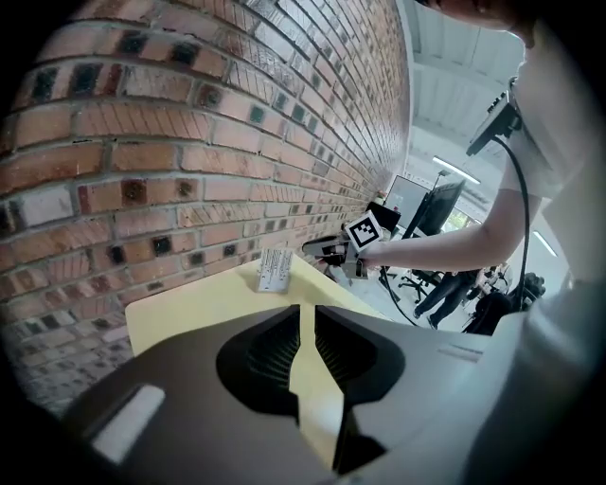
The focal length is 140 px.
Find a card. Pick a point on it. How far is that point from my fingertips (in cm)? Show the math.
Where the fingertips would meet: pixel (314, 304), depth: about 11.0 cm
Card: pixel (275, 271), depth: about 39.9 cm
Forward = object depth - fingertip depth = 39.9 - 11.0 = 28.9 cm
Right of the fingertips: about -9.2 cm
Down from the fingertips: about 4.1 cm
Distance = sqrt(forward^2 + right^2 + down^2) = sqrt(28.9^2 + (-9.2)^2 + 4.1^2) = 30.6 cm
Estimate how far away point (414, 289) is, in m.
2.09
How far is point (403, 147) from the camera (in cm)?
199.2
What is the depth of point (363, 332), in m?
0.06
